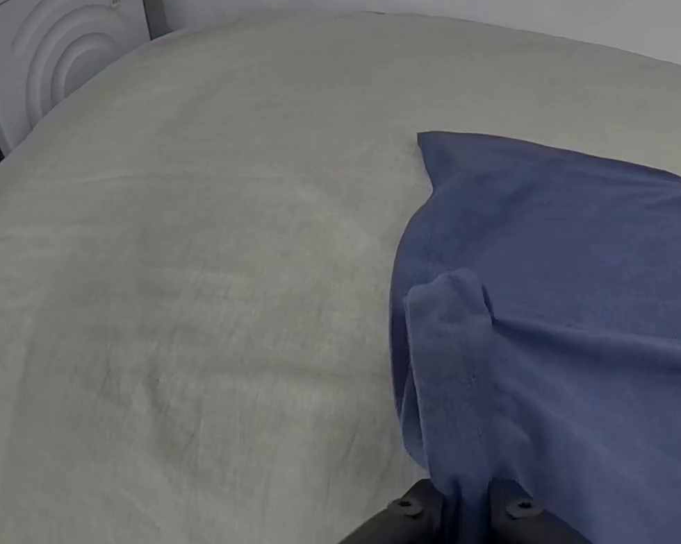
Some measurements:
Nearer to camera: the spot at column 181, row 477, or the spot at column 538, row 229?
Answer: the spot at column 181, row 477
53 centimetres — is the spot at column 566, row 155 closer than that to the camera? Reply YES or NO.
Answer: YES
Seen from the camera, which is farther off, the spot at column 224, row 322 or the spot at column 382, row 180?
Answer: the spot at column 382, row 180
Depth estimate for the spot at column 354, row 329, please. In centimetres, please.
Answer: 21.8 centimetres
